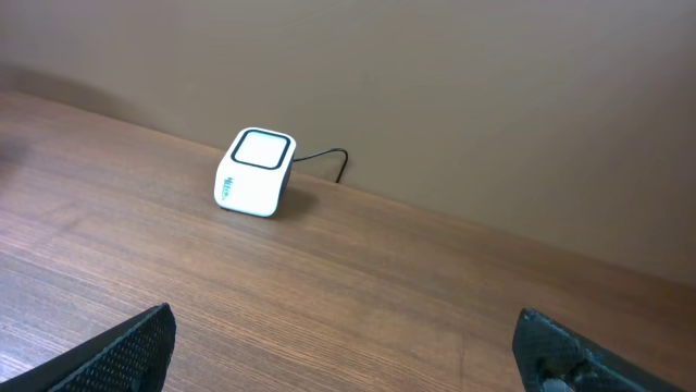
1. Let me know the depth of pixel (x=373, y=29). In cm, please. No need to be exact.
Roughly 53 cm from the viewpoint.
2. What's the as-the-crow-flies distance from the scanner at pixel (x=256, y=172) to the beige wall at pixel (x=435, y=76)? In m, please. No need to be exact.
Approximately 0.30 m.
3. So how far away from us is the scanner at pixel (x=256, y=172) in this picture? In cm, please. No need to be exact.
47 cm from the camera.
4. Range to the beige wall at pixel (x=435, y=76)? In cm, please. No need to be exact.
53 cm from the camera.
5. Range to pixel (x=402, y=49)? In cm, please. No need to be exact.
I'd estimate 53 cm.
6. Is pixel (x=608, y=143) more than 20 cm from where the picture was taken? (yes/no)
Yes
